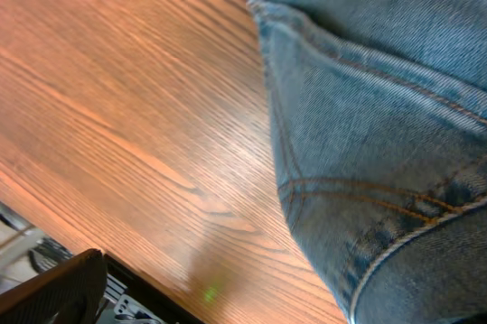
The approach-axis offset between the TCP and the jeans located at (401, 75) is 9.2 cm.
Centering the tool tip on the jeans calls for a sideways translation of 8.4 cm right.
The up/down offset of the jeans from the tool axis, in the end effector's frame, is 4.6 cm up.
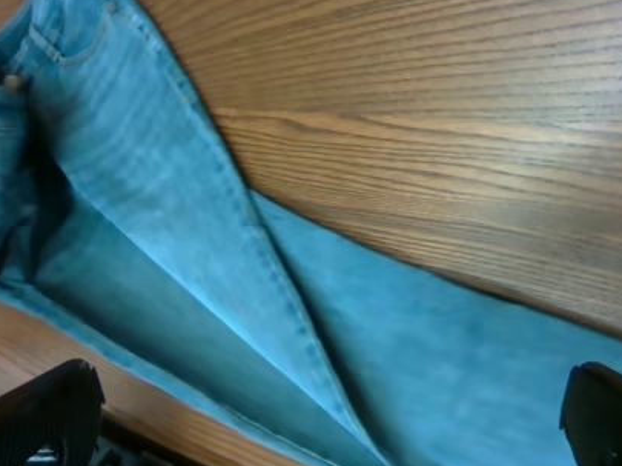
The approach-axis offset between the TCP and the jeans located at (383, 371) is 23.6 cm.
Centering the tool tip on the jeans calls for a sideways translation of 4.0 cm right.
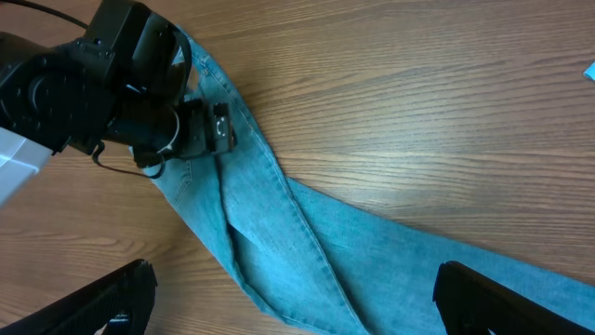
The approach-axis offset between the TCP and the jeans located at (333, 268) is 27.0 cm.
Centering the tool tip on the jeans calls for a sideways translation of 5.5 cm right.
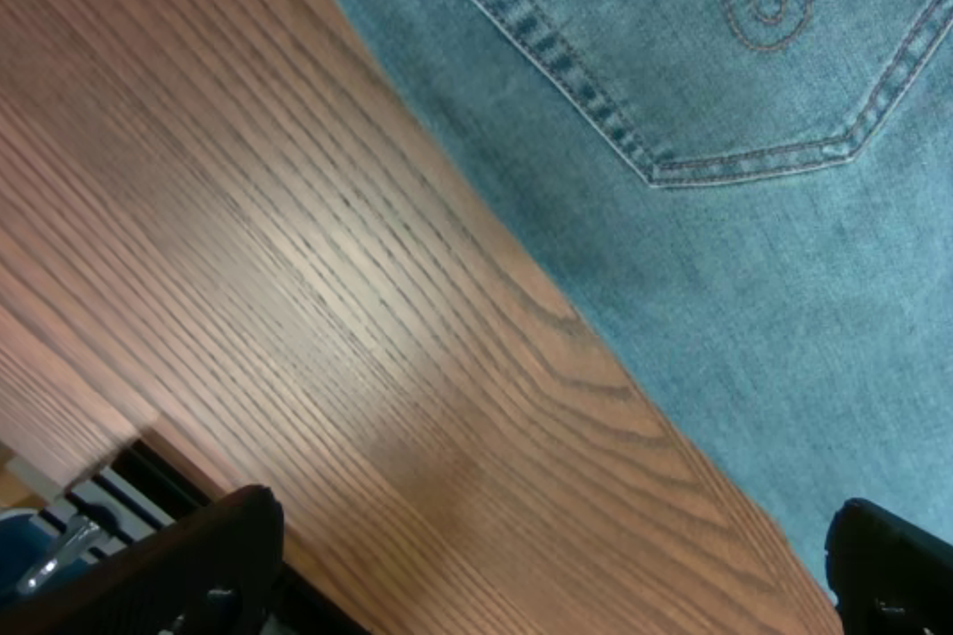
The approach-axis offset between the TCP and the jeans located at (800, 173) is 13.1 cm.
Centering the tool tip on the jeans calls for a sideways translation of 8.4 cm right.
